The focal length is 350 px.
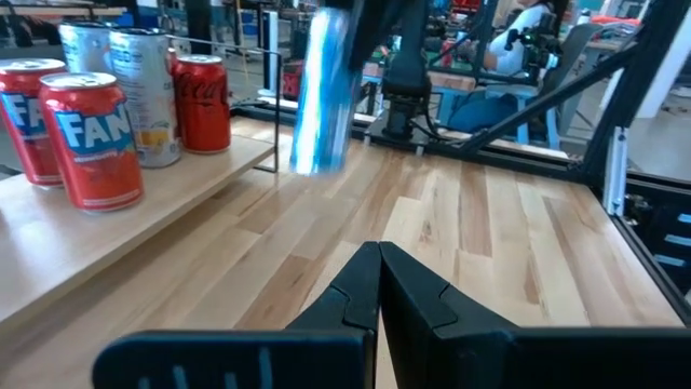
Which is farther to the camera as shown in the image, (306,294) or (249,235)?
(249,235)

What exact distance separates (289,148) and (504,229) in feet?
1.289

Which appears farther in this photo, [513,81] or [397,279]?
[513,81]

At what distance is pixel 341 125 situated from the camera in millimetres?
305

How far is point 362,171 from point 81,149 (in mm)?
393

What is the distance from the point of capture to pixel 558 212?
536mm

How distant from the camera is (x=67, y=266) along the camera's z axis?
275 millimetres

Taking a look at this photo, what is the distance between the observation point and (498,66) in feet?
6.205

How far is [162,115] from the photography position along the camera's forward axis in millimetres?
403

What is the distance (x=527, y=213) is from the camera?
1.713 feet

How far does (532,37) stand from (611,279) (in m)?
1.645

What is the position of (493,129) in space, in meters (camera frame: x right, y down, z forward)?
(0.274, -0.129, 0.655)

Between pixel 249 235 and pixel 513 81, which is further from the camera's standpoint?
pixel 513 81

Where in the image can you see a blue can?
(323, 92)

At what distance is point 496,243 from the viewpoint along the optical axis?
0.443 meters

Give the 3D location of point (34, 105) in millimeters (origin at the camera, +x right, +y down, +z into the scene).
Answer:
(-295, -87, 326)

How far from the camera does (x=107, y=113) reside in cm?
30.3

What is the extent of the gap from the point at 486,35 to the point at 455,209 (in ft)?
5.115
